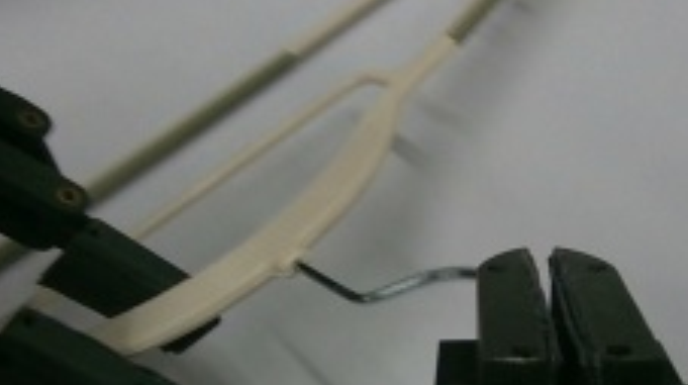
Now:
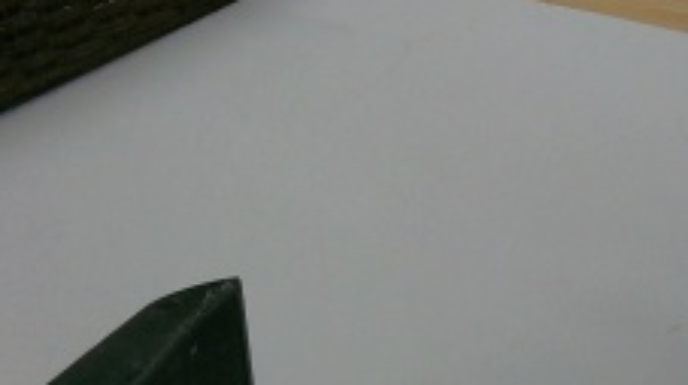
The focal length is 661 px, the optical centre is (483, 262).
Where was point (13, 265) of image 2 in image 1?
[144, 73]
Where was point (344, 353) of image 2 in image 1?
[497, 217]
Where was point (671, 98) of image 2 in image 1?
out of view
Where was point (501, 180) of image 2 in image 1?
[685, 35]
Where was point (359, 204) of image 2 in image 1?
[516, 46]
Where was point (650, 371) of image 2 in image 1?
out of view
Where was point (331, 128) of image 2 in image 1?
out of view
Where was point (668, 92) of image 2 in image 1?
out of view
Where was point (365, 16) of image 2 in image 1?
out of view
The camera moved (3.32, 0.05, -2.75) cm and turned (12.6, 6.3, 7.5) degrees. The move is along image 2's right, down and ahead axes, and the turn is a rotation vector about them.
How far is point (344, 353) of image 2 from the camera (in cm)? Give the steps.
In image 1: (497, 217)
Lens distortion: small
Corrected for the turn = (497, 217) rotated by (-12.6, -6.3, -7.5) degrees = (427, 366)
Disparity in x = 427 - 344 = 83 px
Pixels from centre = 427 - 483 = -56 px
Depth = (focal length × move right - pixels from centre × move ahead) / disparity = (661 × 3.32 - (-56) × (-2.75)) / 83 = (2194.52 - 154) / 83 = 2040.52 / 83 = 24.6 cm
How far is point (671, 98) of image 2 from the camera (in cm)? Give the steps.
In image 1: out of view, so can't triangulate
Depth ≈ 35.1 cm
